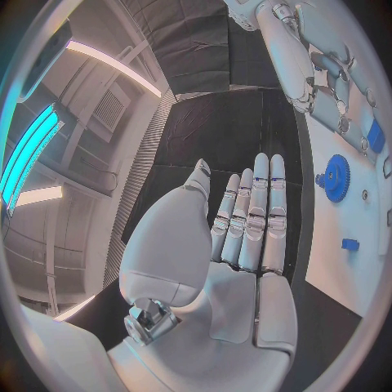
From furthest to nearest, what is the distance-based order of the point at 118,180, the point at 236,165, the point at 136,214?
the point at 118,180 → the point at 136,214 → the point at 236,165

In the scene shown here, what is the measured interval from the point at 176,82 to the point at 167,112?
0.385 metres

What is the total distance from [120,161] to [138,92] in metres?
1.500

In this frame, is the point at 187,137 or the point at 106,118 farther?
the point at 106,118

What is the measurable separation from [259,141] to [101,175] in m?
2.345

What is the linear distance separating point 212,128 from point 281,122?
0.568 metres

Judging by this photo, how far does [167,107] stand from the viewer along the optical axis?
1.422m

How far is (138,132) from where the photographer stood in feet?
5.167

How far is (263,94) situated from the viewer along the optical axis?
2.459ft

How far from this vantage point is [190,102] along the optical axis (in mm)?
1131

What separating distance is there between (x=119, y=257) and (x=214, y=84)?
190.6cm

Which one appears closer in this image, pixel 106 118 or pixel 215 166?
pixel 215 166

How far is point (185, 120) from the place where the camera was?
3.496 feet

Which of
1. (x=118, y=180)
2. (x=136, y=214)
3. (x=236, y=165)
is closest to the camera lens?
(x=236, y=165)

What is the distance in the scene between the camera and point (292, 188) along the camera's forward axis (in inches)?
21.14

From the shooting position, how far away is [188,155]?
0.925 meters

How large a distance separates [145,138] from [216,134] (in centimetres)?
111.1

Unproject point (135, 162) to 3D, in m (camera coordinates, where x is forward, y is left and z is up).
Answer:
(1.379, 0.878, 0.396)

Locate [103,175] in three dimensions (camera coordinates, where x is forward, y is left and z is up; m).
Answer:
(1.569, 1.717, 0.311)

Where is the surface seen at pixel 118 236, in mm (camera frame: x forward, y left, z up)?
(1125, 983, -386)

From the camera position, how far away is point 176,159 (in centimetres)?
97.8

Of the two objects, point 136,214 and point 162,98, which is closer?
point 136,214

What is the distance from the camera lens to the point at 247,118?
29.86 inches
